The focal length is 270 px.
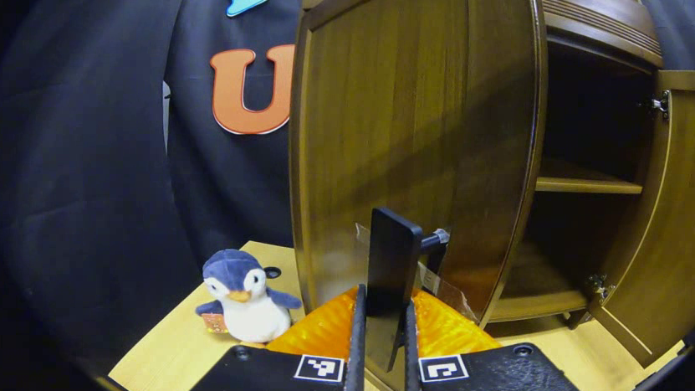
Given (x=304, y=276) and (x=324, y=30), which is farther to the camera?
(x=304, y=276)

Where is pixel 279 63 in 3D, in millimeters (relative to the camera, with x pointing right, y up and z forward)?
(-204, 407, 647)

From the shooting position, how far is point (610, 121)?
0.283 m

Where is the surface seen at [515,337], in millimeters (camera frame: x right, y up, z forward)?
(317, -343, 390)

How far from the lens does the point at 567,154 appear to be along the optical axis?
1.417 ft

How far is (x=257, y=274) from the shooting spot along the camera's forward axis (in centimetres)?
37.8

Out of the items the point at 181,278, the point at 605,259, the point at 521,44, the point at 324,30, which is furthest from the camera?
the point at 181,278

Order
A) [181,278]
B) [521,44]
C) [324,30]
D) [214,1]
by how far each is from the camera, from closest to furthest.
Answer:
[521,44] < [324,30] < [214,1] < [181,278]

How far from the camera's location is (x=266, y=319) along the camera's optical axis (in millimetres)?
386

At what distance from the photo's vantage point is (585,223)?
15.37 inches

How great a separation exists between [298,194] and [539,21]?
0.311m

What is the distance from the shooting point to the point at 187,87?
64.3 cm

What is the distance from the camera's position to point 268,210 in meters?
0.825

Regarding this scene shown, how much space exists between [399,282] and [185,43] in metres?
0.899

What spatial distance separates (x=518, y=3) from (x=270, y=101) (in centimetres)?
71.5

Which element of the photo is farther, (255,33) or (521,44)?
(255,33)

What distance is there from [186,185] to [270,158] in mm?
322

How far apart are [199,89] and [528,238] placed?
1063 mm

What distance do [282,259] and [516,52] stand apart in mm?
780

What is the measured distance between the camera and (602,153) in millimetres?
316

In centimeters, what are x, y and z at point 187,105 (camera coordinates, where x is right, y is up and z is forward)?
(-49.7, 28.3, 66.5)

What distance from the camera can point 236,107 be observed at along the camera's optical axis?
2.284 ft

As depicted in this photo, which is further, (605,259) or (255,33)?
(255,33)
